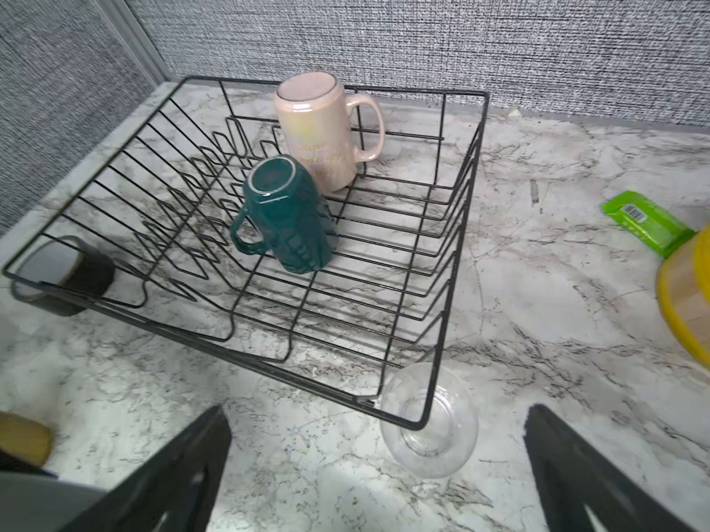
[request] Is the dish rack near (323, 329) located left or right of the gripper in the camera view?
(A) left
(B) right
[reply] (A)
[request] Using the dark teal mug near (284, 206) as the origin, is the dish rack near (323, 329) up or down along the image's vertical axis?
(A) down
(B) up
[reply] (A)
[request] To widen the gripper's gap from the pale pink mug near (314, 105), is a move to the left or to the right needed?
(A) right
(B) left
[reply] (A)
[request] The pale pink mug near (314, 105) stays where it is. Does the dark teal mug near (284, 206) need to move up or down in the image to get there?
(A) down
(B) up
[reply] (B)
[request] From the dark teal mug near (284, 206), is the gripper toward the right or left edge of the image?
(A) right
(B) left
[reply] (A)
